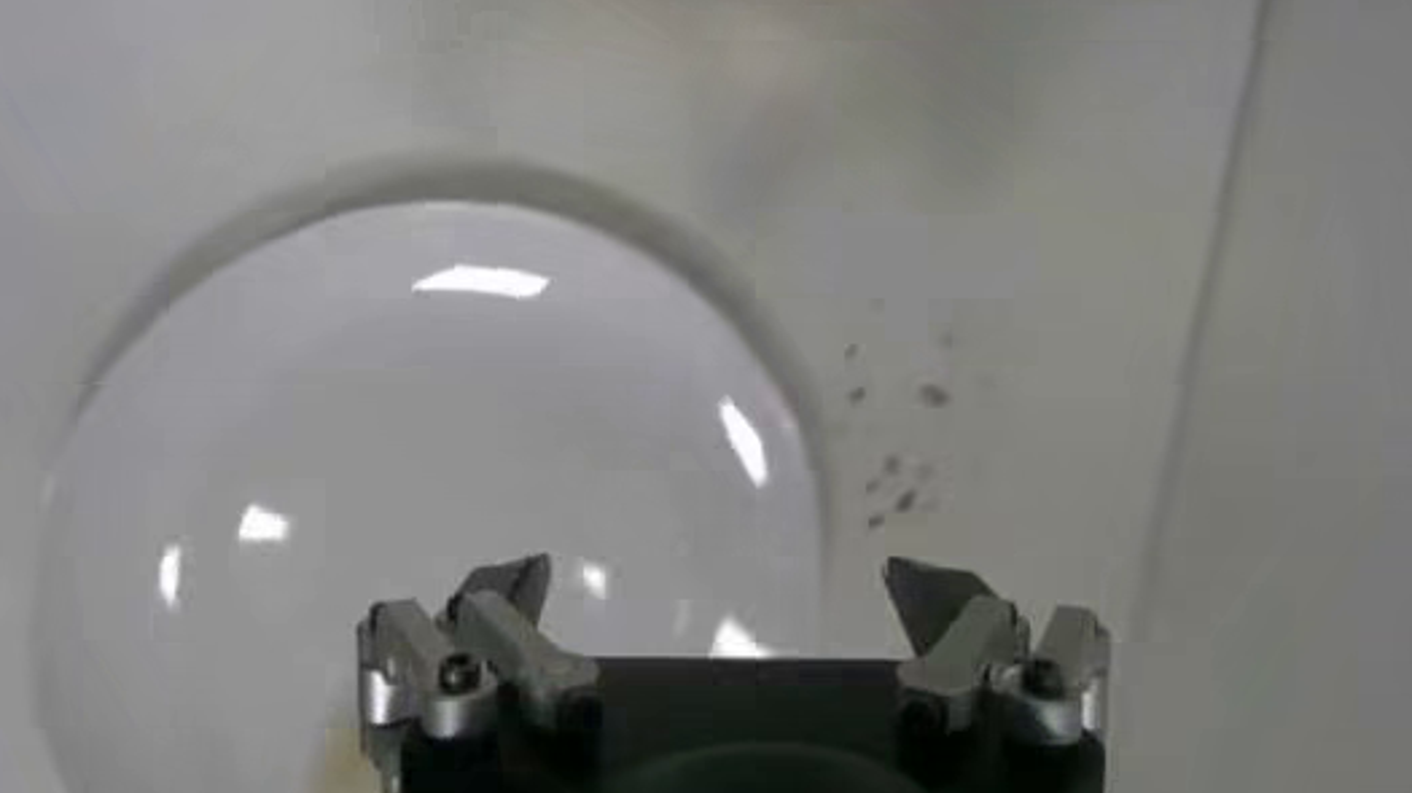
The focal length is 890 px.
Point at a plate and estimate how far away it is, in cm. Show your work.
Pixel: (291, 461)
Endpoints: (38, 641), (758, 362)
Apparent span = √((758 - 38)² + (641 - 362)²) = 772 px
Real span ≈ 30.5 cm
Depth = focal length × real span / apparent span = 890 × 30.5 / 772 = 35.2 cm
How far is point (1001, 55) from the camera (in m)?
0.454
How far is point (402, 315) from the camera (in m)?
0.369
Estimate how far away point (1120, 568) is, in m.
0.480
